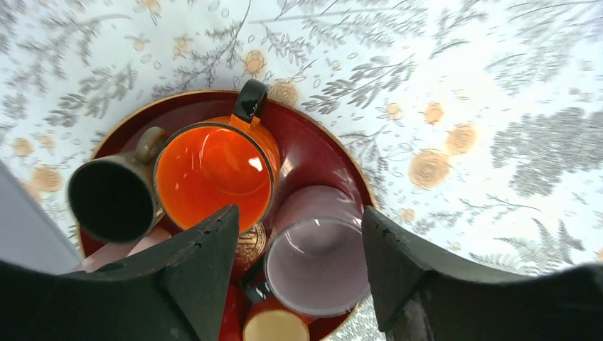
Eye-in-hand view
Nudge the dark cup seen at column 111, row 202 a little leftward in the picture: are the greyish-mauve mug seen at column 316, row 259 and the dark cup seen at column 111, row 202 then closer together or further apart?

Further apart.

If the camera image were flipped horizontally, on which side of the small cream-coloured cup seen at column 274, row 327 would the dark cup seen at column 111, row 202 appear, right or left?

Right.

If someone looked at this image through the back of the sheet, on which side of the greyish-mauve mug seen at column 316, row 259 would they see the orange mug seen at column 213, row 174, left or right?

Right.

